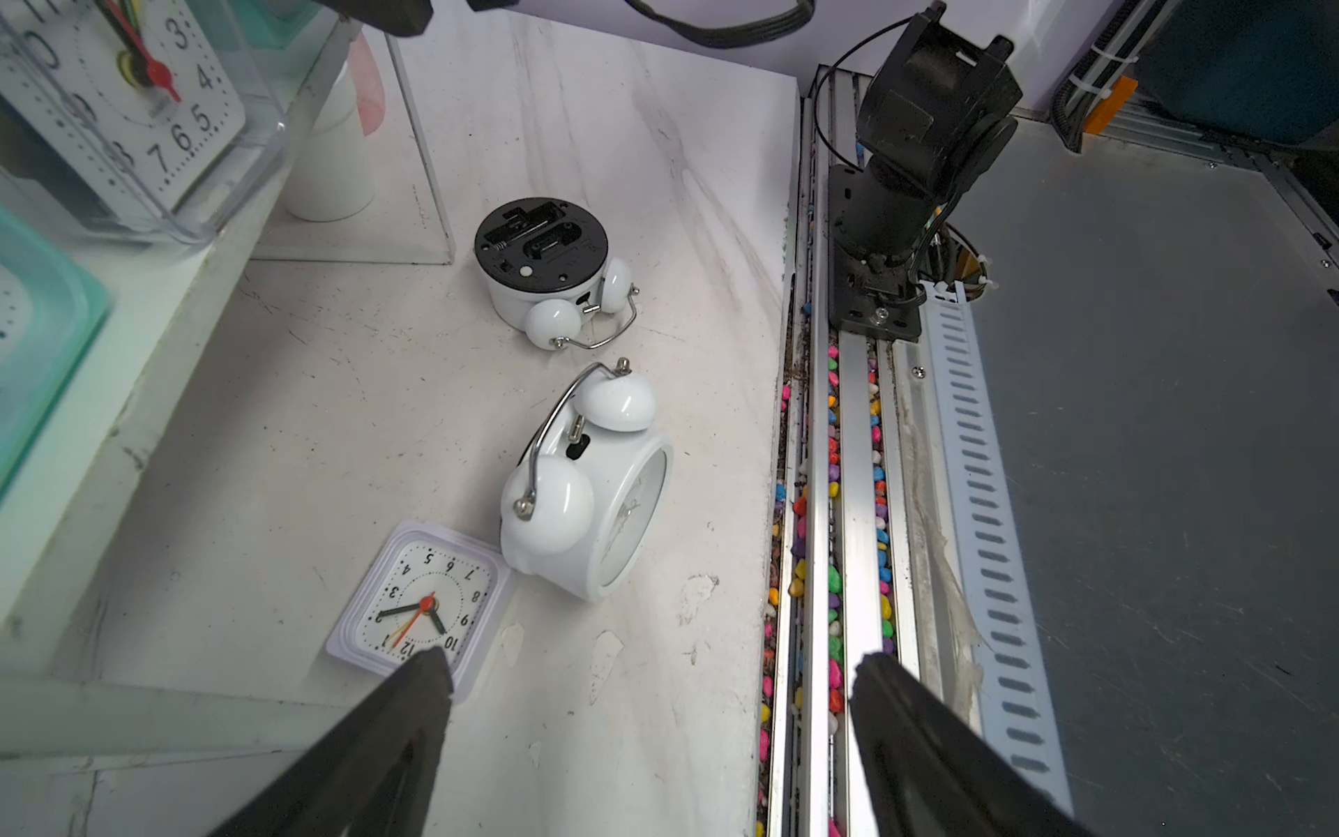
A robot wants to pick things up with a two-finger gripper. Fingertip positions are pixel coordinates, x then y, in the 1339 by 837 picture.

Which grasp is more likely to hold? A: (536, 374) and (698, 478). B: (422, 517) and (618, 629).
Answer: A

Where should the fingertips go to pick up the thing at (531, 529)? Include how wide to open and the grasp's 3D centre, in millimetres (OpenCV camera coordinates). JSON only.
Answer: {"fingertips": [[478, 513], [673, 419]], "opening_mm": 90, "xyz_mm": [-32, 20, 200]}

